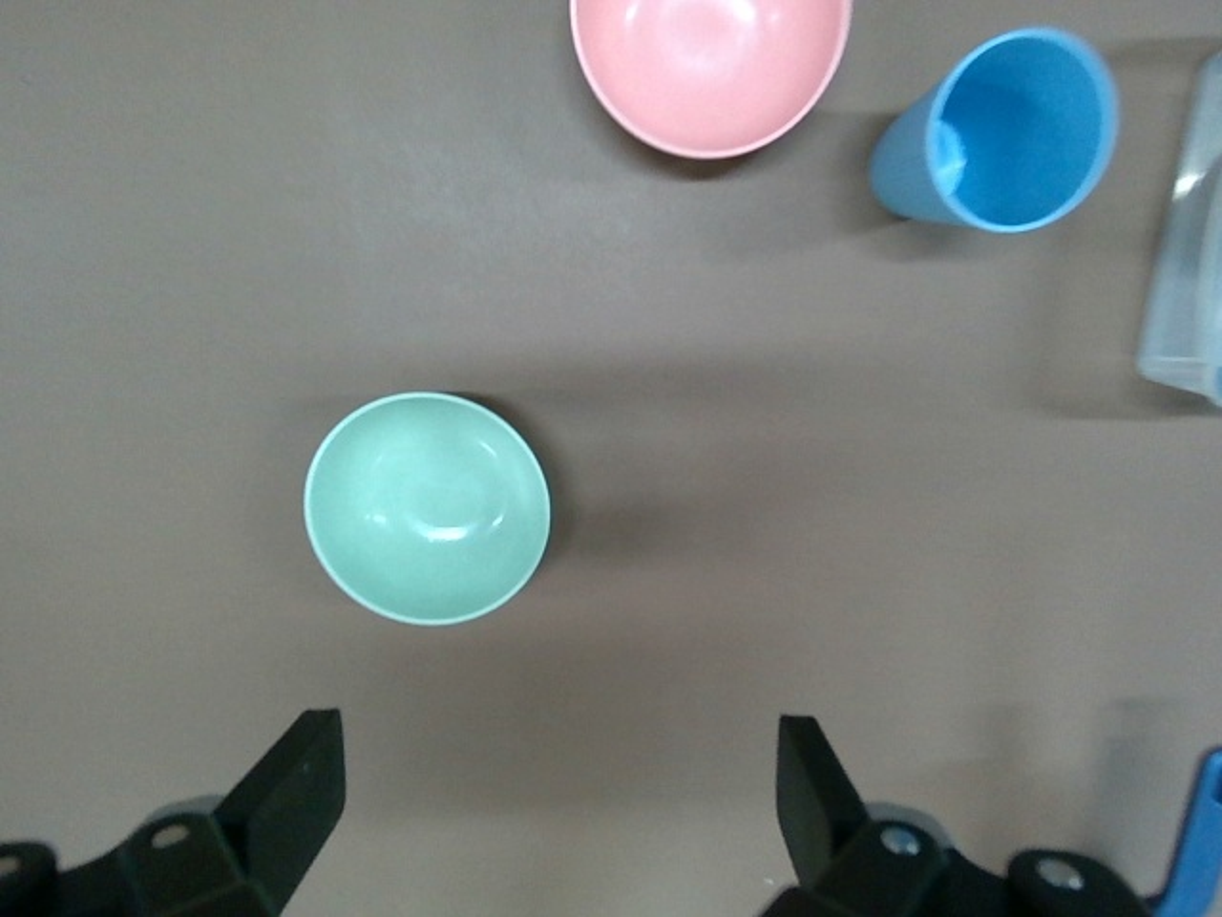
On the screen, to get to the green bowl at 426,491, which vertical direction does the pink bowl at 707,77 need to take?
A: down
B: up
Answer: A
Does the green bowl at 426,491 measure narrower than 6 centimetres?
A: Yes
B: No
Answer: B
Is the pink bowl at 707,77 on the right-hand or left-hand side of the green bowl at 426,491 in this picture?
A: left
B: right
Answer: B
